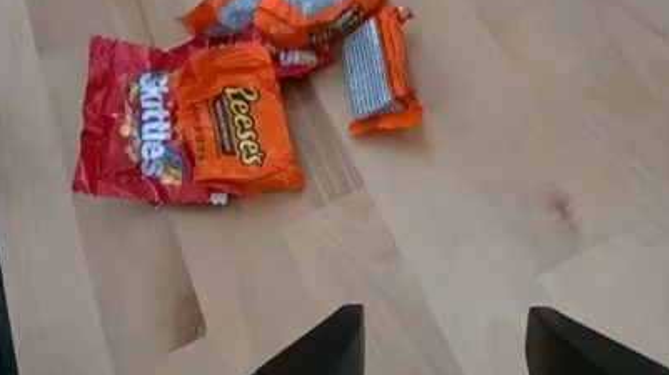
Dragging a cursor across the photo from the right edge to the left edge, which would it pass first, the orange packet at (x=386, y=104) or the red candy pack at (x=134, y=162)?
the orange packet
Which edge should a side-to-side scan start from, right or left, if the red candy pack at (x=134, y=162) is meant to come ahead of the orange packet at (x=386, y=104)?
left
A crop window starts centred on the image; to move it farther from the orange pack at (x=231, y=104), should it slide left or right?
right
